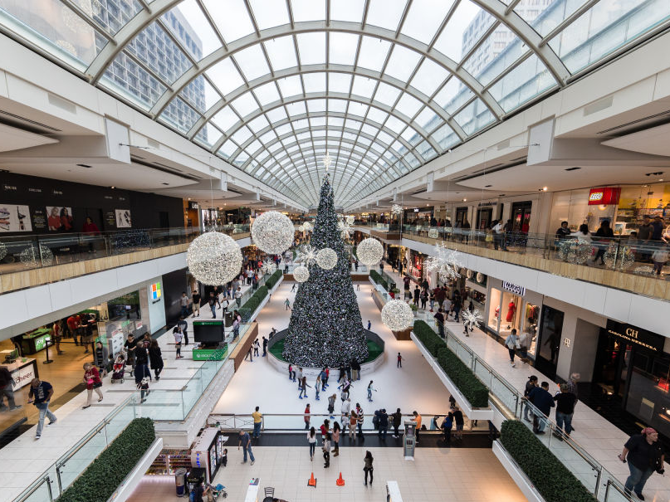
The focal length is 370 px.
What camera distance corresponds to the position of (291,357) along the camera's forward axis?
1679 centimetres

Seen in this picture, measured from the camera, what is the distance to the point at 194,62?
14.3 metres

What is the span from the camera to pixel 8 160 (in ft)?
31.6

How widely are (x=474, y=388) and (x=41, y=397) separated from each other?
37.2 feet

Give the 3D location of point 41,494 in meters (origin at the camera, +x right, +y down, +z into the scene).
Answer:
(-4.79, 4.00, 5.57)

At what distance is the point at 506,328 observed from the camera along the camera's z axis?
56.2 feet

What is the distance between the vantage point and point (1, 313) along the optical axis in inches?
284

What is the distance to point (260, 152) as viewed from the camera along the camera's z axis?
1069 inches

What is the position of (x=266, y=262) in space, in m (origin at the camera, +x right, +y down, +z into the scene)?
(-6.51, 1.32, 34.71)

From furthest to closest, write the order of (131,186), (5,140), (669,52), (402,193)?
1. (402,193)
2. (131,186)
3. (5,140)
4. (669,52)

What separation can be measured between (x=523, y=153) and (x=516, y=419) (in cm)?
769

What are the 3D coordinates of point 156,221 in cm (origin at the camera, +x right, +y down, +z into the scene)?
(-1103, -165, 2260)

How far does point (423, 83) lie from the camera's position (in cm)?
1780

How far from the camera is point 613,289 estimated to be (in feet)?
27.7

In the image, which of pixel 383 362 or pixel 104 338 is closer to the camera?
pixel 104 338

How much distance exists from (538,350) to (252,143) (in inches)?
814

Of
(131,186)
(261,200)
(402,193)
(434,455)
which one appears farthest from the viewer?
(261,200)

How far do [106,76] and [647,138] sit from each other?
13.7 metres

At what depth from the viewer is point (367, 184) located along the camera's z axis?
46992mm

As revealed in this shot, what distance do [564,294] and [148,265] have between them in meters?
14.1

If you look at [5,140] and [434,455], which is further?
[434,455]

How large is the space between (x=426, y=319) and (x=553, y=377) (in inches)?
248

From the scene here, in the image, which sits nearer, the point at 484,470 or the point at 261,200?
the point at 484,470
